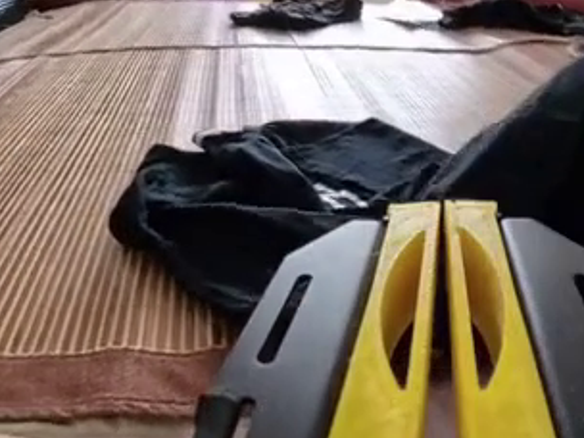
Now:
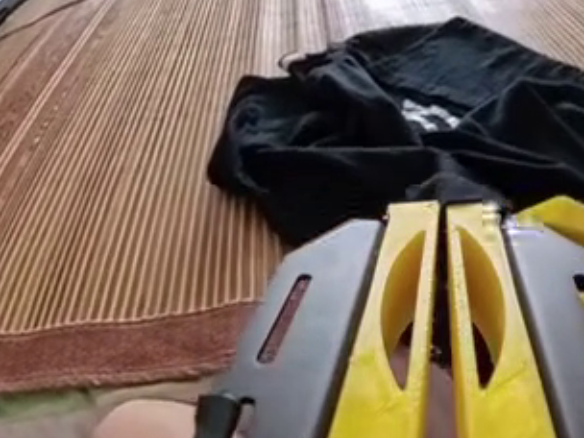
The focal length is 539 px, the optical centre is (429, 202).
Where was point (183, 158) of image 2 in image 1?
[84, 208]
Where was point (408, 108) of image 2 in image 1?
[319, 189]
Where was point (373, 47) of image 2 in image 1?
[289, 134]
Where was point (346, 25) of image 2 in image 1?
[263, 116]
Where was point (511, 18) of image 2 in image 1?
[424, 125]
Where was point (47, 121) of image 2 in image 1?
out of view
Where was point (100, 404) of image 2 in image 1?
out of view
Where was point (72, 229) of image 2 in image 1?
out of view
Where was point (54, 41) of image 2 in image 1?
out of view
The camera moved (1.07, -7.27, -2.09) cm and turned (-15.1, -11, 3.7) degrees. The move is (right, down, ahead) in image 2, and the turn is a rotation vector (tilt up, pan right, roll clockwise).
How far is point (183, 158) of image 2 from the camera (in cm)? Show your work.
Same point in image 1: (84, 208)
Lens distortion: too large to triangulate
Depth by eye ~ 67.3 cm
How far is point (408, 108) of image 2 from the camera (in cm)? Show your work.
Same point in image 1: (319, 189)
Lens distortion: small
Corrected for the turn = (319, 189) rotated by (15.1, 11, -3.7) degrees = (417, 48)
Shift in y = 48 - 108 = -60 px
Pixels from centre = 48 - 202 = -154 px
Depth = (focal length * move down - pixels from centre * move ahead) / shift = (539 * (-7.27) - (-154) * (-2.09)) / (-60) = (-3918.53 - 321.86) / (-60) = -4240.39 / (-60) = 70.7 cm
